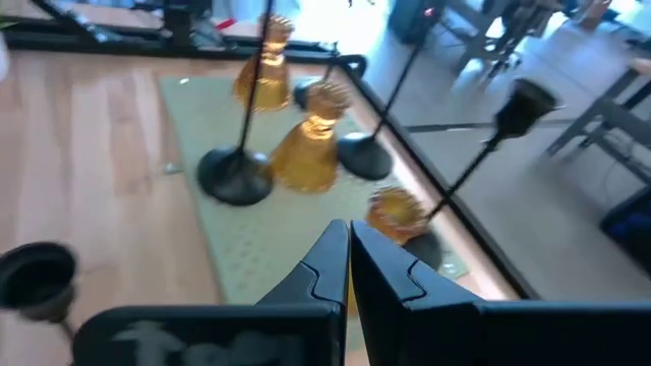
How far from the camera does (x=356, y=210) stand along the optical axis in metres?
0.320

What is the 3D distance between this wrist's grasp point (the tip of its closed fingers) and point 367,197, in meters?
0.231

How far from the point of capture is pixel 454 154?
7.547 ft

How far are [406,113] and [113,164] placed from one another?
230.9 cm

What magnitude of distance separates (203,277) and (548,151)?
312.4 centimetres

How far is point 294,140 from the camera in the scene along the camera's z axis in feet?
1.004

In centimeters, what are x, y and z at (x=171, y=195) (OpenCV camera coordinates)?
(-19.8, 1.7, 42.8)

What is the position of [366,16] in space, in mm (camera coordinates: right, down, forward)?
(484, -1906, 3796)

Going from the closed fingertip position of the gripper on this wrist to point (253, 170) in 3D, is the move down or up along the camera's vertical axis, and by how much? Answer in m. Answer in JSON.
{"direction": "up", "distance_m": 0.029}

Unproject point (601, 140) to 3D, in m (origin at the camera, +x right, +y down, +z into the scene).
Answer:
(2.098, -0.315, 2.482)

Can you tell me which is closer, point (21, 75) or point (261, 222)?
point (261, 222)

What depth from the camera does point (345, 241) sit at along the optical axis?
8.8 centimetres

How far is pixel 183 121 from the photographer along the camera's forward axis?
332 mm

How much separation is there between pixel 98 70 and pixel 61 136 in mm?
169

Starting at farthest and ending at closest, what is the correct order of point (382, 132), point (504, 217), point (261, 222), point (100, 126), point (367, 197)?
point (504, 217) > point (382, 132) > point (100, 126) > point (367, 197) > point (261, 222)

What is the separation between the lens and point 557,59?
414.1cm

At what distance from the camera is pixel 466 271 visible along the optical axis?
0.311 meters

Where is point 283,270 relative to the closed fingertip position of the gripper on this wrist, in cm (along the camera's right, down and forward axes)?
(-4.2, 5.0, 14.6)

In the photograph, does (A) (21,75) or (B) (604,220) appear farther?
(B) (604,220)

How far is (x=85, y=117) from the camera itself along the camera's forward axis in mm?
473

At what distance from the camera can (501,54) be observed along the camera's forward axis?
11.407 feet

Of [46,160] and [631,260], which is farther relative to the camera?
[631,260]

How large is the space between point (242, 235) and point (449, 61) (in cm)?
377.8

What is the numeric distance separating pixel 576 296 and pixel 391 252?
2185 mm

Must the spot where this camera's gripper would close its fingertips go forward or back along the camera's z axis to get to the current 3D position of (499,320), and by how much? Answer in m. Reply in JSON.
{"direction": "back", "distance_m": 0.074}

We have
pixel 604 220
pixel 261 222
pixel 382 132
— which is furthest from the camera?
pixel 604 220

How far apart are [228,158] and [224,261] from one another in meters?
0.089
